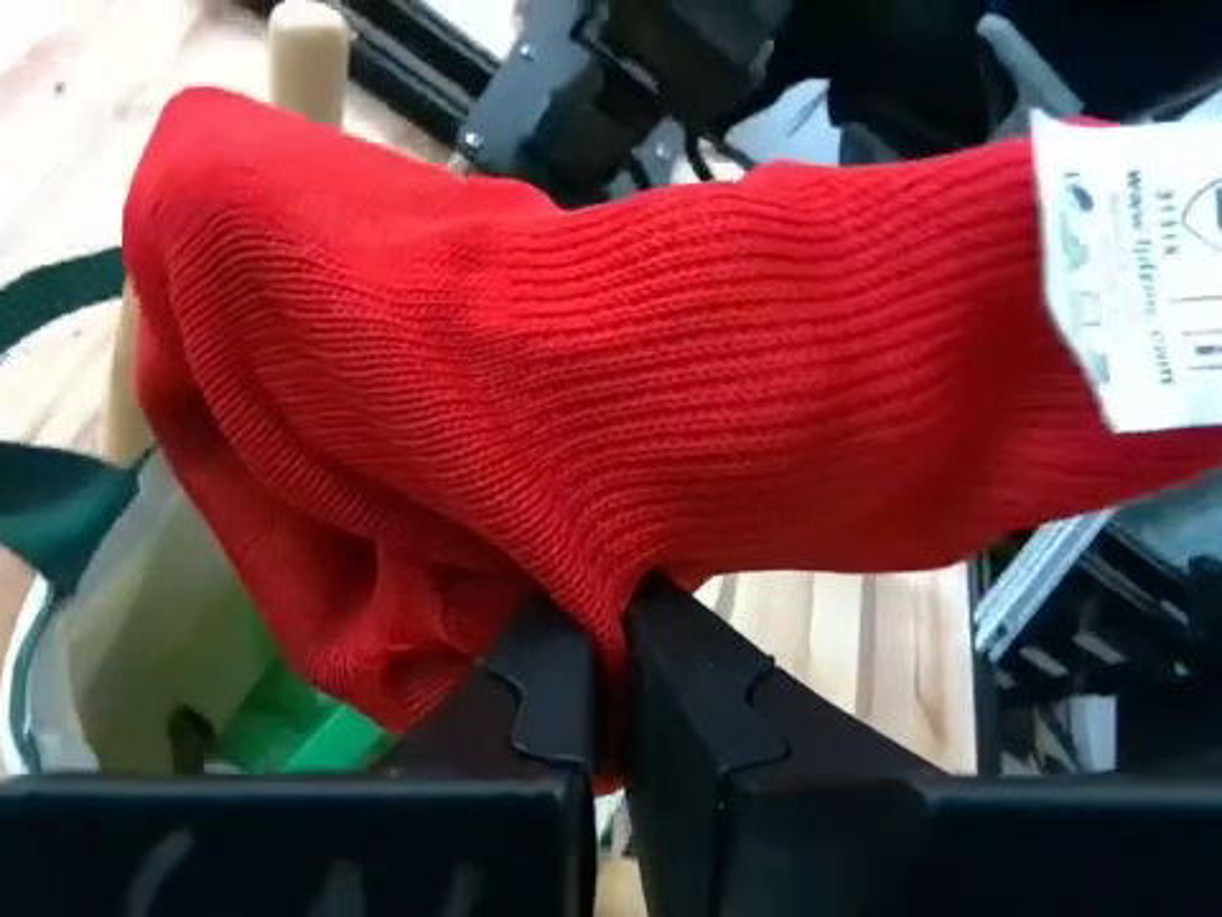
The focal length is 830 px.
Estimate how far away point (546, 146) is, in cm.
45.4
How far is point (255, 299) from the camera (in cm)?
9.6
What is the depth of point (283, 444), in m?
0.10
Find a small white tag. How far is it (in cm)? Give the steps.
Position in the image: (1185, 199)
Endpoints: (1177, 123), (1177, 426)
Span in pixels = 426 - 123 = 303 px
Physical span ≈ 3.2 cm
Distance from the camera = focal length · physical span / span in pixels = 830 · 3.2 / 303 = 8.8 cm
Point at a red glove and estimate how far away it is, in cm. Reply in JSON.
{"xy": [500, 396], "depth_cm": 9.0}
